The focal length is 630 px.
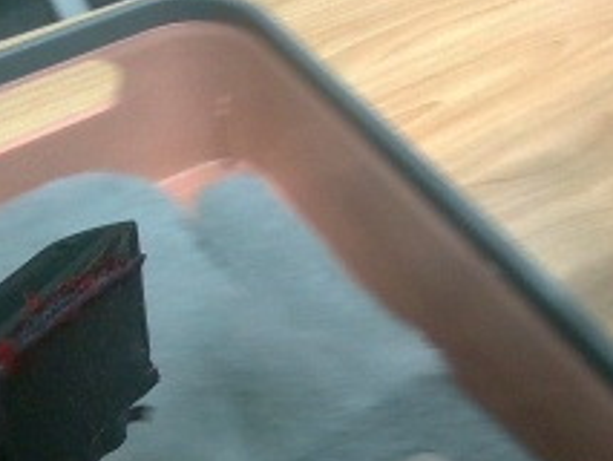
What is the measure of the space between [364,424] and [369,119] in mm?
97

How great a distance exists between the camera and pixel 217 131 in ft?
0.982

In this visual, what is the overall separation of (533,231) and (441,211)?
113 millimetres

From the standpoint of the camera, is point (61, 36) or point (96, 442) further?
point (61, 36)

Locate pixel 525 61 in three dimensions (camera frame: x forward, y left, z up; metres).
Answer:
(0.355, -0.127, 0.098)

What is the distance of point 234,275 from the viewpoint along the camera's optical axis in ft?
0.689

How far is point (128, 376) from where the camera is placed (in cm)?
9.1

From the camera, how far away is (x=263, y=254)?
0.694 feet

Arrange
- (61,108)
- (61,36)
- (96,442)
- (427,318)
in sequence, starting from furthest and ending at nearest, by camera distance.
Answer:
1. (61,108)
2. (61,36)
3. (427,318)
4. (96,442)

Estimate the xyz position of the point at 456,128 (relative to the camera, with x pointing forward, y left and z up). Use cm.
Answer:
(32.5, -7.9, 5.4)

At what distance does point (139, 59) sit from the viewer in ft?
0.858

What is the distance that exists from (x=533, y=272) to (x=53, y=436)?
12.8 centimetres

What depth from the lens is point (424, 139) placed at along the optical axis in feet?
1.054

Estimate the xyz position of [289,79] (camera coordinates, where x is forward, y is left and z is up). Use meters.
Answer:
(0.241, 0.006, 0.058)

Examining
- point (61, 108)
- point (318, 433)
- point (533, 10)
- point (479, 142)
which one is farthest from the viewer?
point (533, 10)

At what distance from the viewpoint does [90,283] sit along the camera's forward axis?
0.270 feet

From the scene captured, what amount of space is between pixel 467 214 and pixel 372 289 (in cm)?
7.5

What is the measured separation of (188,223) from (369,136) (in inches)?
2.83

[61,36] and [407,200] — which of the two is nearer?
[407,200]

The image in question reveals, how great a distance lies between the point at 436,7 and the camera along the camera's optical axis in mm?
394

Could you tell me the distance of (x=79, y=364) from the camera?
78mm

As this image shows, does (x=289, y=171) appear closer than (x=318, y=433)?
No
